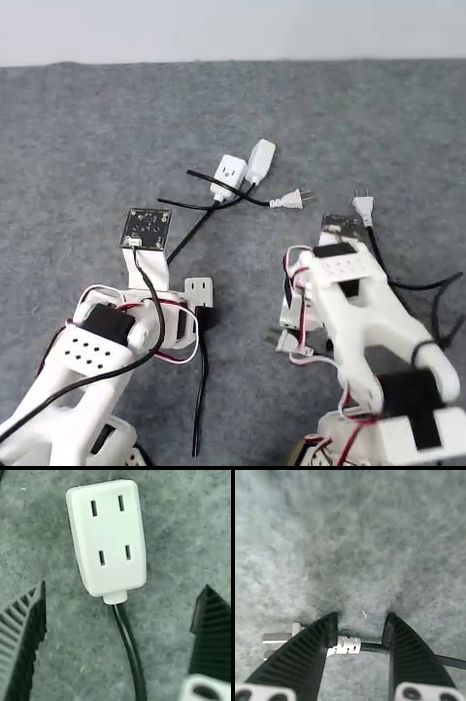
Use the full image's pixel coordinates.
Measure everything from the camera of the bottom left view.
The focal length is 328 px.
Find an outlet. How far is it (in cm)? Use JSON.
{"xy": [106, 540], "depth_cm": 14.2}
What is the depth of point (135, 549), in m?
0.145
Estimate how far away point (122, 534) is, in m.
0.143
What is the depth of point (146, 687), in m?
0.168
